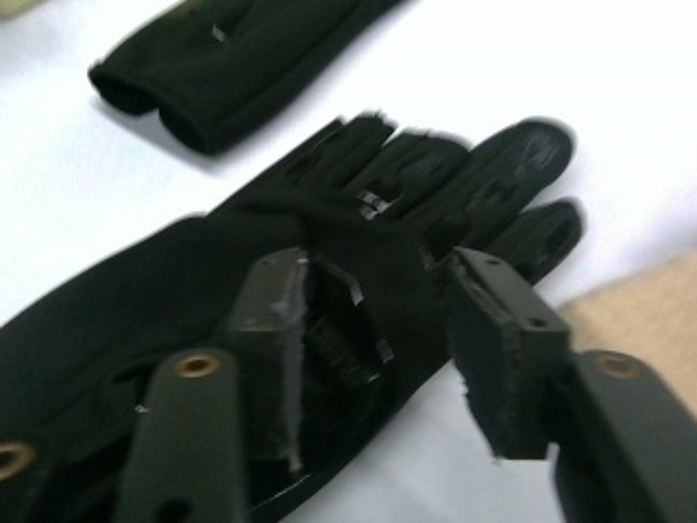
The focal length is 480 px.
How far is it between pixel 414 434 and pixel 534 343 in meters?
0.073

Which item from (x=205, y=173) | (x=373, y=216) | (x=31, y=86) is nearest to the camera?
(x=373, y=216)

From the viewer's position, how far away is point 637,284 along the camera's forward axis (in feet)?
0.413

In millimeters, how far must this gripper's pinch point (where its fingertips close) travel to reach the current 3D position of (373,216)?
53

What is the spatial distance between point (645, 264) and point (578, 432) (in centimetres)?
11.5

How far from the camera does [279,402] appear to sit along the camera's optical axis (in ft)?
0.229

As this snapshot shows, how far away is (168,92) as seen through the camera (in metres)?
0.177

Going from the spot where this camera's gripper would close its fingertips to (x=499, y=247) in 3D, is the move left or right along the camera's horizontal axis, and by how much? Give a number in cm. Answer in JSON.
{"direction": "right", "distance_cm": 4.1}

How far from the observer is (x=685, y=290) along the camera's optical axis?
0.123 meters

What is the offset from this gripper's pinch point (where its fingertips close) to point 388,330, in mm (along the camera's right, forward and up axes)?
(5, 16, -12)

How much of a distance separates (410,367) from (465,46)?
0.536 feet

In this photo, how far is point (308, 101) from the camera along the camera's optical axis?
20.8cm

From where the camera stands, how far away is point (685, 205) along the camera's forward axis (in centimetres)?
16.6

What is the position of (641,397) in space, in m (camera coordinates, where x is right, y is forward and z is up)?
(0.037, 0.061, -0.017)

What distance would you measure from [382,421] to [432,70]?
6.23 inches

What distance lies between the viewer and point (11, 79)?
0.232 meters

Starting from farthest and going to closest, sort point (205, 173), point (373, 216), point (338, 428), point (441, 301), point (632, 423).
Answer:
point (205, 173), point (373, 216), point (441, 301), point (338, 428), point (632, 423)

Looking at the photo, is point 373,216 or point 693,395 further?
point 373,216

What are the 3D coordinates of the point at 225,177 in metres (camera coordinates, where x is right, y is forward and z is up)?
(-0.050, 0.189, 0.034)

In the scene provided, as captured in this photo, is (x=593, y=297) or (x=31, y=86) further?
(x=31, y=86)

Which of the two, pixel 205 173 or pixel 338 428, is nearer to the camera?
pixel 338 428

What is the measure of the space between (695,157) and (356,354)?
0.151 meters

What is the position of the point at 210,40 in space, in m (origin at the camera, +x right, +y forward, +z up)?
(-0.061, 0.205, 0.097)

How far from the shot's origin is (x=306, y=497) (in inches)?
4.52

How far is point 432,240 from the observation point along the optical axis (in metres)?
0.153

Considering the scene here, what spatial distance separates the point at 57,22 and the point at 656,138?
29.9 centimetres

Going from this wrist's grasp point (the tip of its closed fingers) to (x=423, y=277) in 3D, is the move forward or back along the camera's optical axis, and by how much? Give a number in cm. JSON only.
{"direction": "forward", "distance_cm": 3.3}
